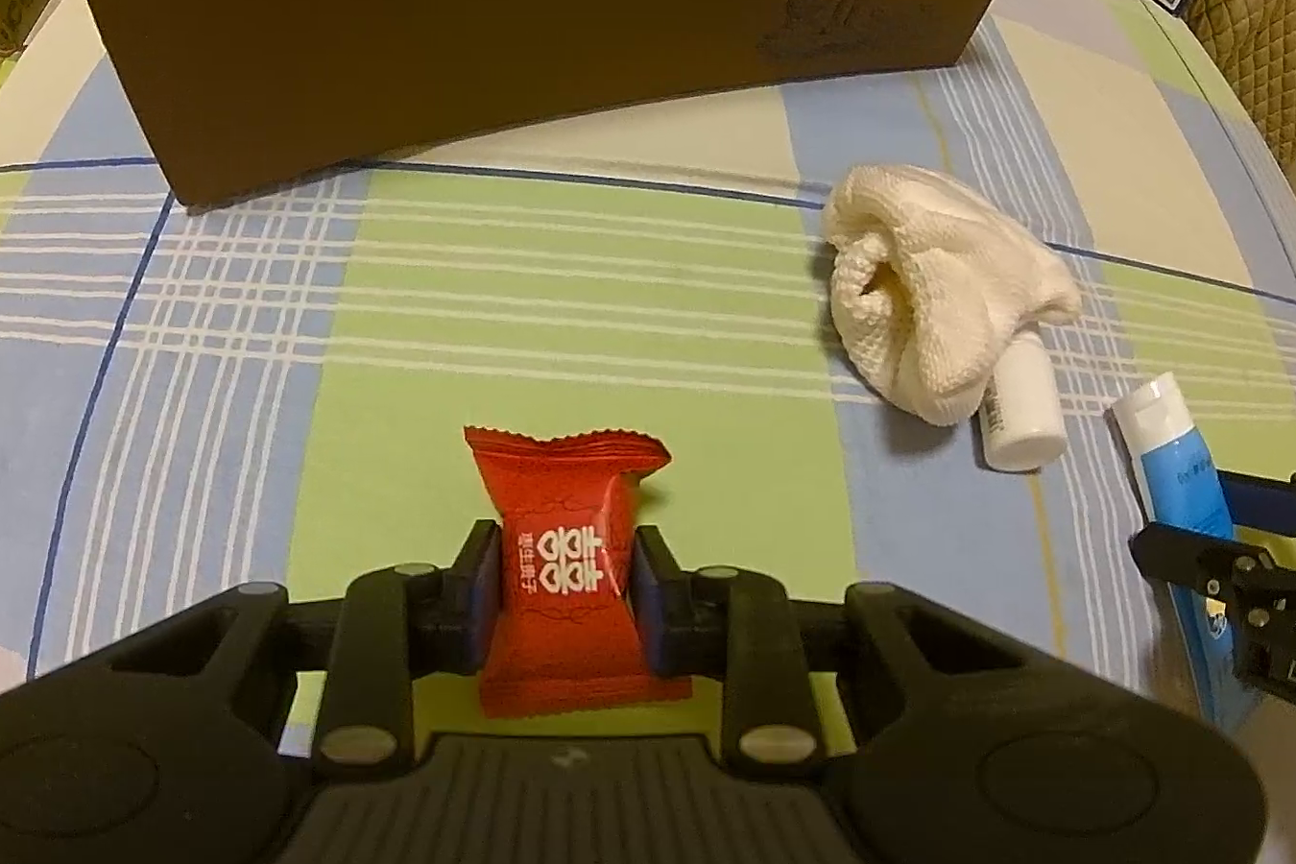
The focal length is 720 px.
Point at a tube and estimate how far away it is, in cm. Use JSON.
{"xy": [1172, 466], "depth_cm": 17.5}
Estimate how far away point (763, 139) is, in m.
0.25
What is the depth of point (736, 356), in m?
0.21
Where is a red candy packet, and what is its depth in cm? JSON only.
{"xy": [564, 638], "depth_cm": 13.7}
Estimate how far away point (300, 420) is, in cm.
18.5
